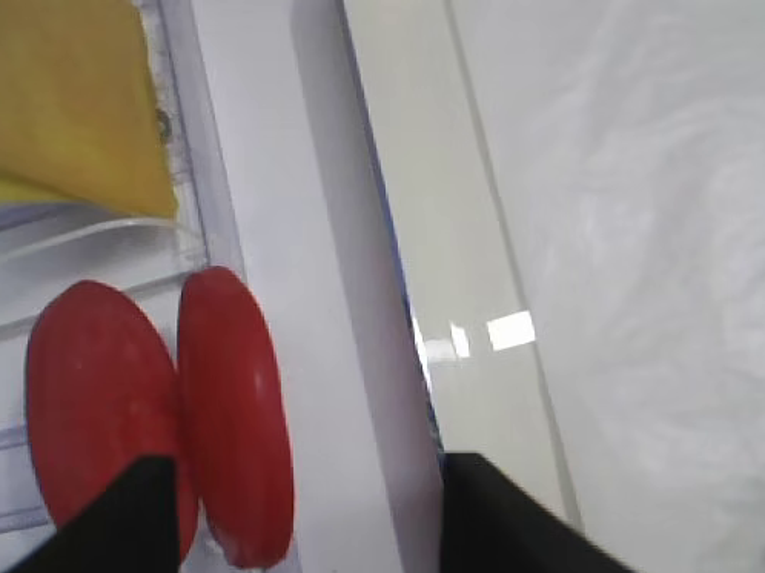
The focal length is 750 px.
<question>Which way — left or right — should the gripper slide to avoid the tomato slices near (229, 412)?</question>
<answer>right</answer>
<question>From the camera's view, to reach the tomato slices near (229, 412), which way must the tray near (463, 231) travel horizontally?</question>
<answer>left</answer>
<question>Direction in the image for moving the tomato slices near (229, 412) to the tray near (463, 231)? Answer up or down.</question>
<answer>up</answer>
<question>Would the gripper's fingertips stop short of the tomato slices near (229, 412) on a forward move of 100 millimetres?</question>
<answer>nope</answer>
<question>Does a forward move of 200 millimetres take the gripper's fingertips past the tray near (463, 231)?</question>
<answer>yep</answer>
